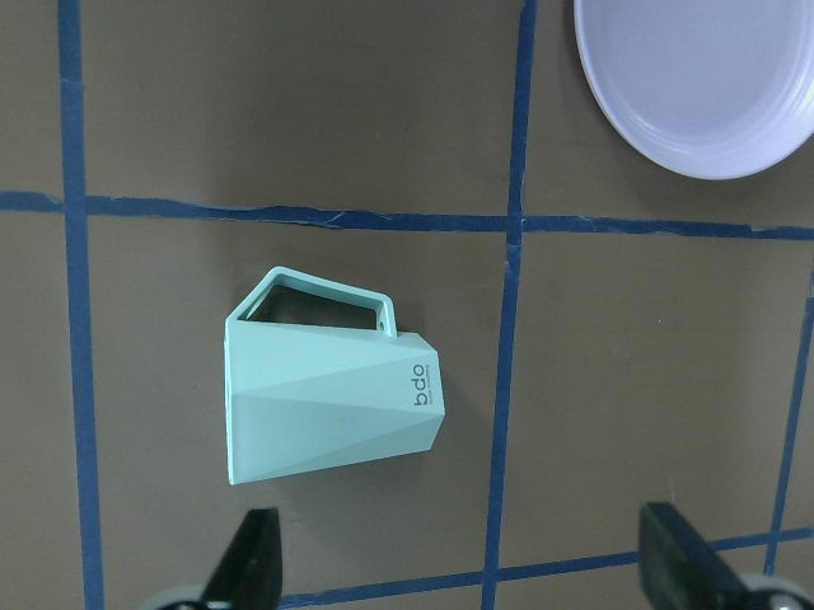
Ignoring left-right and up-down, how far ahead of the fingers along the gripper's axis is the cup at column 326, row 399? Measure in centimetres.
Approximately 11.6 centimetres.

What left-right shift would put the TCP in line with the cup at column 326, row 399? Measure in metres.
Left: 0.053 metres.

